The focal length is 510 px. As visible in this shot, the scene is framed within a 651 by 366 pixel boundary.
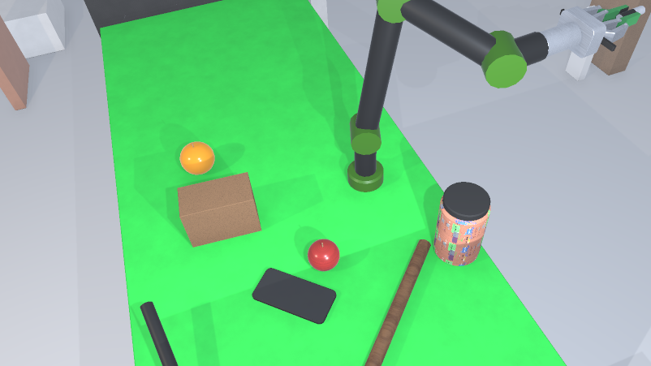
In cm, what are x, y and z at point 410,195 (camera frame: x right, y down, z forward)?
(18.2, 2.6, 108.2)

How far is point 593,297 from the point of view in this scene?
1724 millimetres

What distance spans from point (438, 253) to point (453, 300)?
9.3cm

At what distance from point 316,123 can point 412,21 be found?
50.6 centimetres

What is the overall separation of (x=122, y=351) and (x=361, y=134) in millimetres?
1236

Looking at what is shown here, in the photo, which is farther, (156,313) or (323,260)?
(323,260)

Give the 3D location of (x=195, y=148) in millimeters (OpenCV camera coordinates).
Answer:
(-287, -77, 1121)

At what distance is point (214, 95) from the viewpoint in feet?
4.465

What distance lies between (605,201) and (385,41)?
5.149ft

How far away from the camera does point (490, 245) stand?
1.893 metres

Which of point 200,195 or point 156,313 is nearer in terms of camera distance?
point 156,313

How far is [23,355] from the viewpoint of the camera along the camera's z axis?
172.0 cm

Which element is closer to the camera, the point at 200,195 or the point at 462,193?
the point at 462,193

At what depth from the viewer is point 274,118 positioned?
50.46 inches

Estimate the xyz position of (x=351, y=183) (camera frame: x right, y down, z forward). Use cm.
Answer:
(5.7, 0.0, 109.0)

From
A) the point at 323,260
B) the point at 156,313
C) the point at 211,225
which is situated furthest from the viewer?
the point at 211,225

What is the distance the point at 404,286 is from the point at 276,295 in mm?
234

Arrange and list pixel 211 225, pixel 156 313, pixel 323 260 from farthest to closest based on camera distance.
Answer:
pixel 211 225 > pixel 323 260 > pixel 156 313

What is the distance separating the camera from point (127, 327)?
176.4 centimetres

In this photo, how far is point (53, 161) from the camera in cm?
236.2

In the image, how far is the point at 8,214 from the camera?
2.155 metres

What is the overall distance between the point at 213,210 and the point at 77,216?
142.4cm

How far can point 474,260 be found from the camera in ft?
3.126
